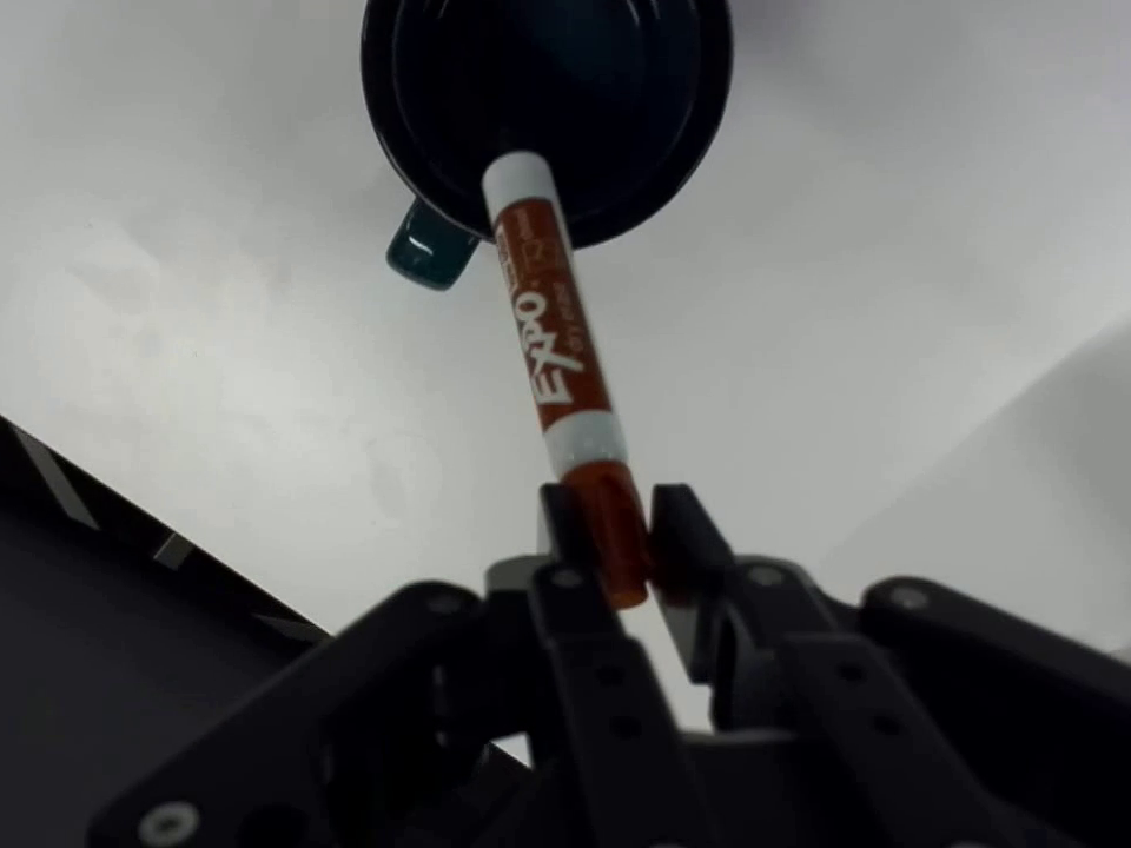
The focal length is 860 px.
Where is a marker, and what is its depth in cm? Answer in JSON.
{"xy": [553, 309], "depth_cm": 19.2}
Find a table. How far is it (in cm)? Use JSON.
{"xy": [202, 388], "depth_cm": 38.7}
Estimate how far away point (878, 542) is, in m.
0.41
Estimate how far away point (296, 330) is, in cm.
37.3
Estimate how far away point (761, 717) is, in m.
0.11
